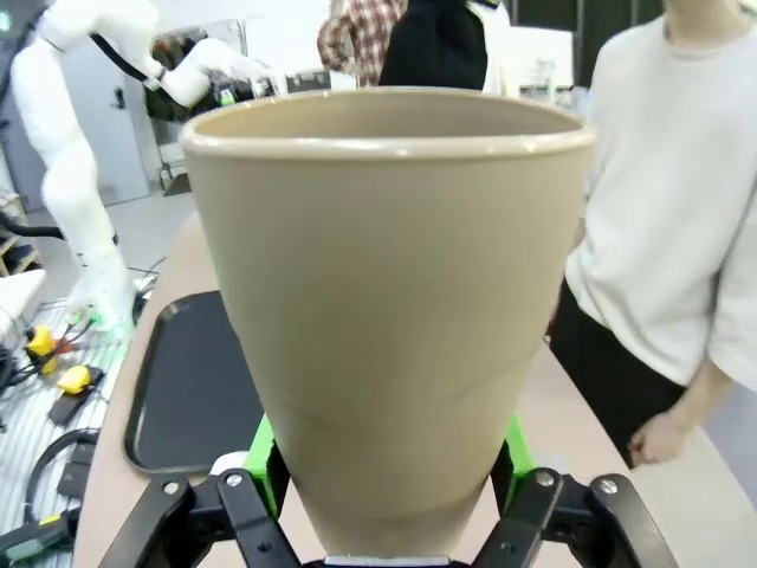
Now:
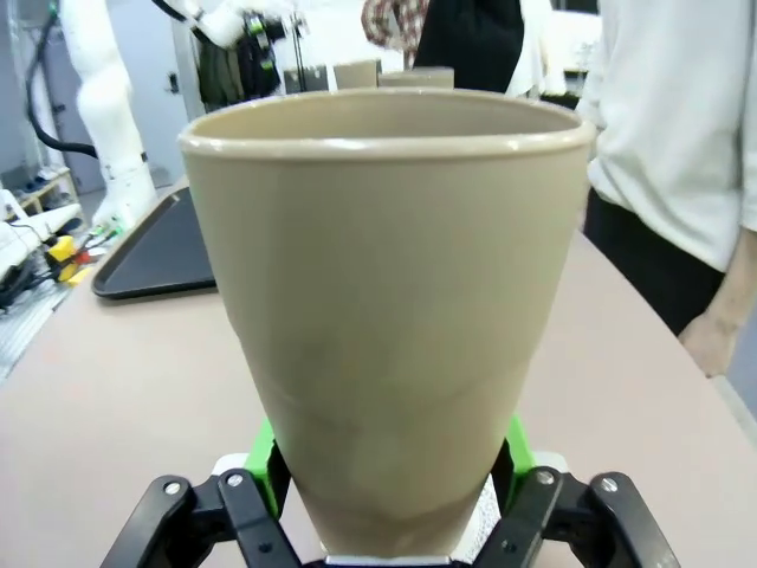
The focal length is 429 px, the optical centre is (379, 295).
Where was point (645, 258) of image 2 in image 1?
[617, 366]
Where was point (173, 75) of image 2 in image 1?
[119, 90]
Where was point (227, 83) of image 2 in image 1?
hidden
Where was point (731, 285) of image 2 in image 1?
[691, 398]
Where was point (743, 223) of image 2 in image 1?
[709, 355]
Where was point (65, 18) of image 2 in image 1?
[20, 95]
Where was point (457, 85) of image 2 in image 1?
hidden
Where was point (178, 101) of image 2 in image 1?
[124, 119]
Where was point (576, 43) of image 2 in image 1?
[531, 59]
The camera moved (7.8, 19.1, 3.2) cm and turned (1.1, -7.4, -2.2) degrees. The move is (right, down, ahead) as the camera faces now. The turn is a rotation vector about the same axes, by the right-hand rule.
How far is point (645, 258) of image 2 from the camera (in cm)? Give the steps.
Same point in image 1: (617, 366)
Lens distortion: too large to triangulate
Depth: about 52.0 cm
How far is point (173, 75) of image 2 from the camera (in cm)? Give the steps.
Same point in image 1: (119, 90)
Lens distortion: too large to triangulate
Depth: about 324.4 cm
